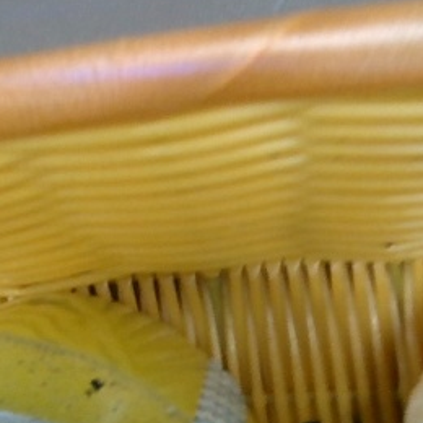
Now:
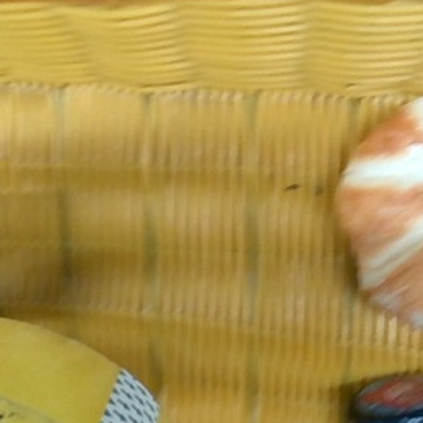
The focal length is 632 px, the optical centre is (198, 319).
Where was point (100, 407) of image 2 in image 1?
moved
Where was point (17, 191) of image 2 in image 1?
out of view
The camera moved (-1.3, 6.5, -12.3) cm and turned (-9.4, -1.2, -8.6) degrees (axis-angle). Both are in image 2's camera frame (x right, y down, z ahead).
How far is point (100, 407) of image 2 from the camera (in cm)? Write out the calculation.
Match in image 1: it moved, so can't triangulate
Depth by eye ≈ 12.6 cm
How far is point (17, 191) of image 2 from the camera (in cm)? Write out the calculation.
Match in image 1: out of view, so can't triangulate
Depth by eye ≈ 30.3 cm
